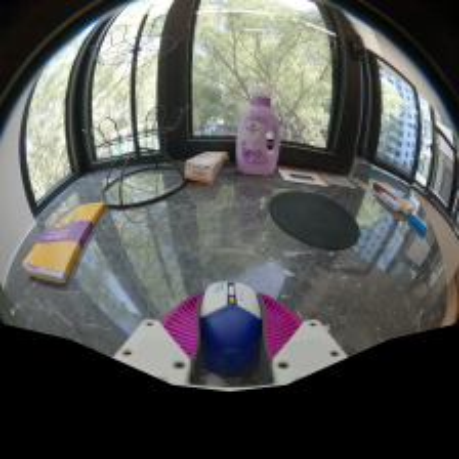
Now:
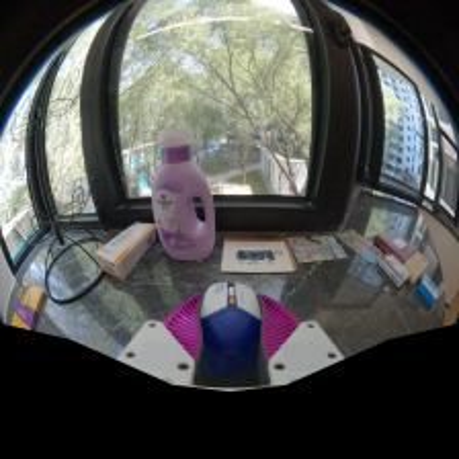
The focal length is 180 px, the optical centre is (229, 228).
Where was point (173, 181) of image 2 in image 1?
[261, 116]
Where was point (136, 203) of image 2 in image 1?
[203, 139]
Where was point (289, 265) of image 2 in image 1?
[323, 183]
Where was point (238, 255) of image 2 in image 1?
[291, 175]
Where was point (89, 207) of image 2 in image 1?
[146, 145]
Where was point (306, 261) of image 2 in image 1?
[333, 183]
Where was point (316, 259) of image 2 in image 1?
[339, 183]
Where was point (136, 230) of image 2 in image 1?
[212, 154]
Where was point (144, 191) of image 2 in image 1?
[209, 132]
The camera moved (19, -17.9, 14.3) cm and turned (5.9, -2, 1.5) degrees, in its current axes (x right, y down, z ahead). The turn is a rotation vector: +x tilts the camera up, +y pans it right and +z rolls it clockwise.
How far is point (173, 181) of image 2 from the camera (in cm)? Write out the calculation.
Match in image 1: (261, 116)
Lens distortion: too large to triangulate
Depth ≈ 28.7 cm
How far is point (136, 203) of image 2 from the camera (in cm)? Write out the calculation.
Match in image 1: (203, 139)
Lens distortion: too large to triangulate
Depth ≈ 45.2 cm
